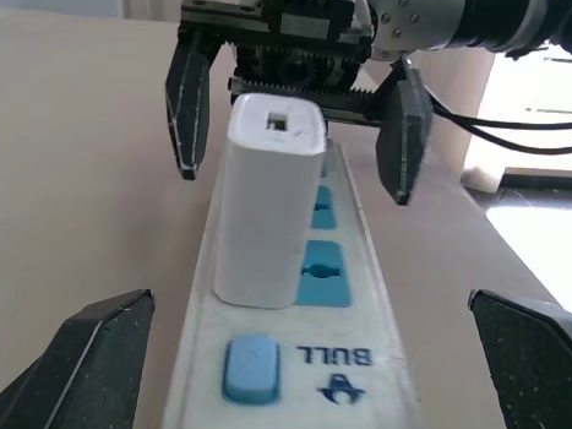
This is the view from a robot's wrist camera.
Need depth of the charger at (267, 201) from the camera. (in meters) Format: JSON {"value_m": 0.112}
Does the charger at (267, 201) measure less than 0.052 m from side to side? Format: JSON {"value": true}
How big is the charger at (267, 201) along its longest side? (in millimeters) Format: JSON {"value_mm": 57}
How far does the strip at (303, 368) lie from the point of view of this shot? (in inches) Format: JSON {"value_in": 4.5}
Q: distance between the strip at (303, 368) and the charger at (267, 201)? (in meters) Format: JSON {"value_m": 0.040}
